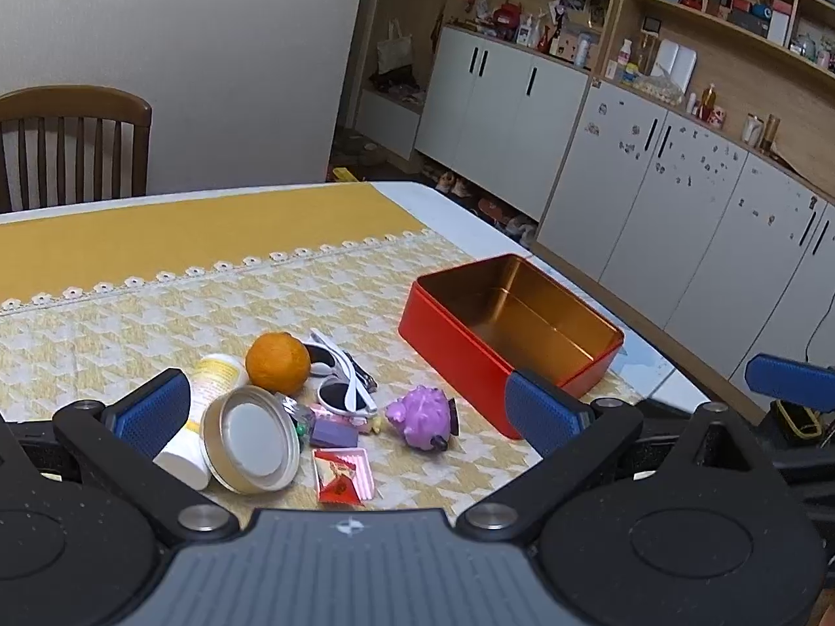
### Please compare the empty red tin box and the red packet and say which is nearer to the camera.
The red packet

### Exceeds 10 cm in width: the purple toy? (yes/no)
No

